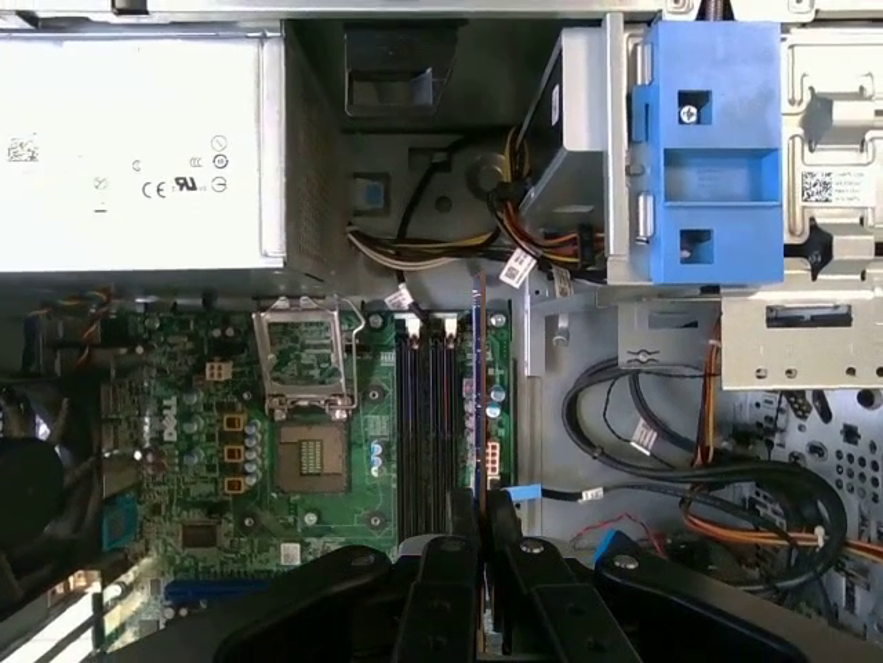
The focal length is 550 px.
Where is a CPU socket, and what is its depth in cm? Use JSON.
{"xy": [312, 456], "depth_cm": 32.1}
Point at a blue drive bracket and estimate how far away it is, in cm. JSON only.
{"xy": [711, 137], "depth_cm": 16.7}
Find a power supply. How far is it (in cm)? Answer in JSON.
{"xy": [138, 152], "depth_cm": 17.7}
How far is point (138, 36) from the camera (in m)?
0.17
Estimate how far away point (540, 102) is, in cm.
21.8
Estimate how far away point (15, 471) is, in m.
0.22
